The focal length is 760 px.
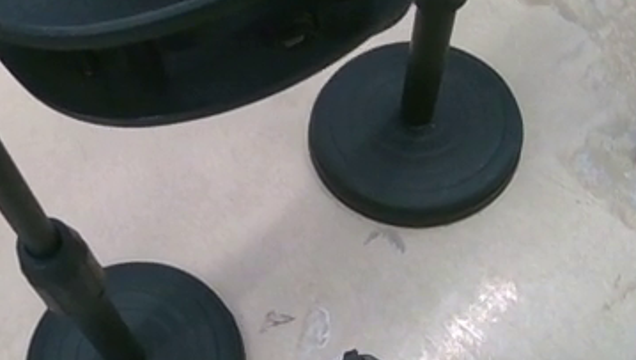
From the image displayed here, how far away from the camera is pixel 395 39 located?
46.4 cm

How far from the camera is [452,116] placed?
41.9 centimetres

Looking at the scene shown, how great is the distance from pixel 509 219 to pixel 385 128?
0.254 ft

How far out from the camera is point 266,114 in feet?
1.445

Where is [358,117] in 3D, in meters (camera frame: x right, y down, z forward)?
(0.019, -0.032, 0.419)

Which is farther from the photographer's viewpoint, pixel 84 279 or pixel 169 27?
pixel 84 279

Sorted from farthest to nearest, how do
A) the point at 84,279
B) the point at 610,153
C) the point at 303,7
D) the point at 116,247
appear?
the point at 610,153 → the point at 116,247 → the point at 84,279 → the point at 303,7

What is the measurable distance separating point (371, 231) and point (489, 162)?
0.223 feet

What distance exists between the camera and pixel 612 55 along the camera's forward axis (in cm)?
45.7

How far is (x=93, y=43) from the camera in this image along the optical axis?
0.108 meters

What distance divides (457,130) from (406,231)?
0.192 feet

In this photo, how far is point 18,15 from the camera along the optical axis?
0.360ft

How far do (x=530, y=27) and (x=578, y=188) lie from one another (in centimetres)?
10.5

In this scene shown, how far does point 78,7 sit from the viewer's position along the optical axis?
0.109 metres

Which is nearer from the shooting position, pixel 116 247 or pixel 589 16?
pixel 116 247

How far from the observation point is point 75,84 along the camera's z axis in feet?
0.402

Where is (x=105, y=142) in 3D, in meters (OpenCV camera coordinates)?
(-0.124, -0.022, 0.433)

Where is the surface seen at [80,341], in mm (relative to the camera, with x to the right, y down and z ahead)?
(-115, 78, 354)

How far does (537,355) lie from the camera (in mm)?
373

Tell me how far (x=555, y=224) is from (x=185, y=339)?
0.194 m

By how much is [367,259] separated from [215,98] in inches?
10.94

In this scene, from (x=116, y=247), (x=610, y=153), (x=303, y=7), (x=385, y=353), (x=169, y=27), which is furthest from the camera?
(x=610, y=153)
